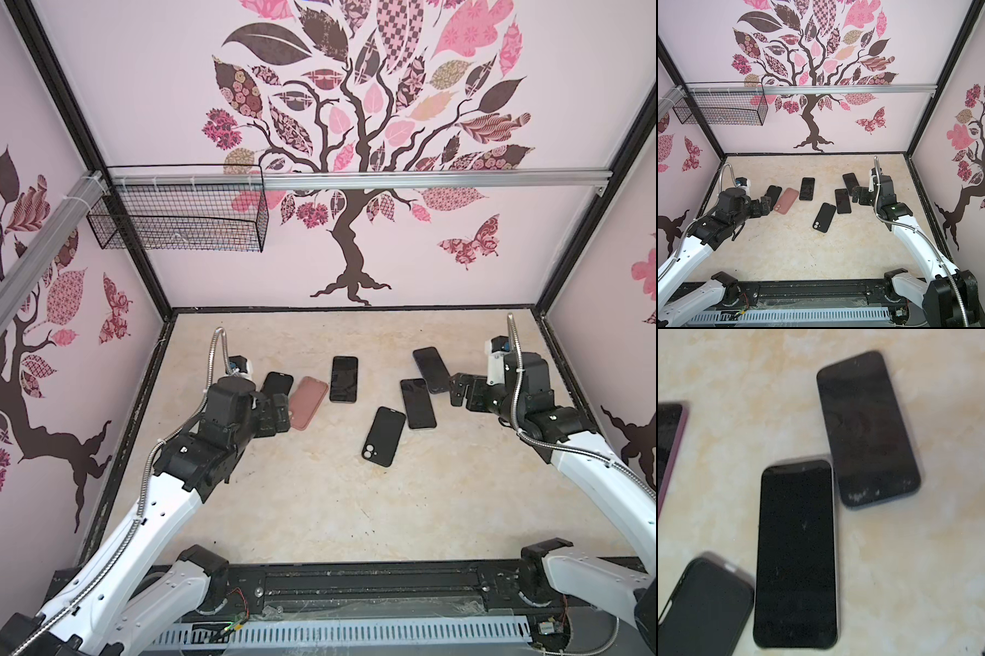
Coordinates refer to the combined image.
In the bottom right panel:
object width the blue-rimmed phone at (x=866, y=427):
0.070 meters
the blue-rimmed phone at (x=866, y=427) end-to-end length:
0.145 meters
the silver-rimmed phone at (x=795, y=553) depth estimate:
0.287 meters
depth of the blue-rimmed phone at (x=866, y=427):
0.315 meters
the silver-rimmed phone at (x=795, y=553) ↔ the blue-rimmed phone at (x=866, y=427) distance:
0.123 meters
